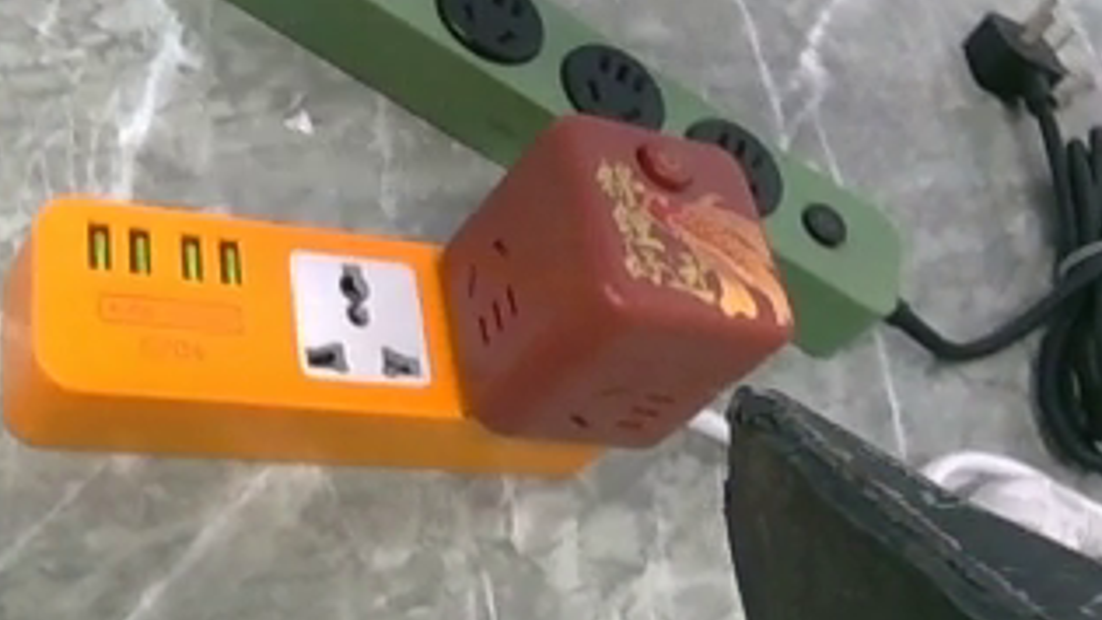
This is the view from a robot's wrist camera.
<question>A list of the two items meant to run from left to right was accidentally written right to left. Which item heads that mistaken list, the red adapter or the orange power strip?</question>
<answer>The red adapter.</answer>
<question>Counting the red adapter and the orange power strip, how many lie further right in the image than the orange power strip: one or none?</question>
<answer>One.</answer>
